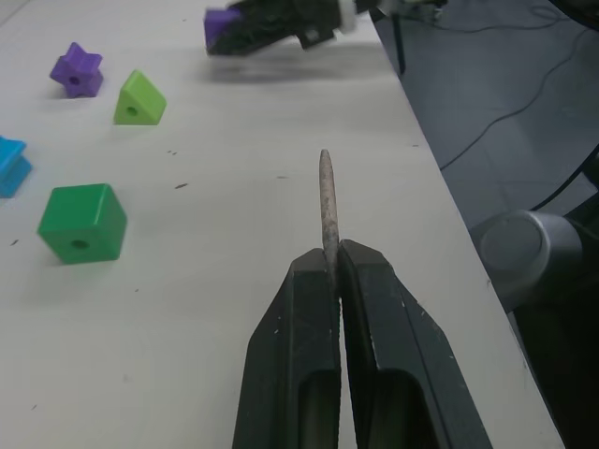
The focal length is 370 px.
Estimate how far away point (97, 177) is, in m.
0.237
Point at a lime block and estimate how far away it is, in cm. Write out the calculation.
Position in the image: (138, 98)
Opposite edges: (119, 95), (166, 106)
Size in pixels = sqrt((166 - 119)**2 + (106 - 95)**2) = 48 px
Physical size ~ 3.5 cm
Distance = focal length * physical size / size in pixels = 370 * 3.5 / 48 = 27.0 cm
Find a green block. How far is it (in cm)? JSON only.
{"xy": [81, 222], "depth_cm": 17.4}
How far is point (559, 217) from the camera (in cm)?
34.9
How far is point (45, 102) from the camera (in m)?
0.295
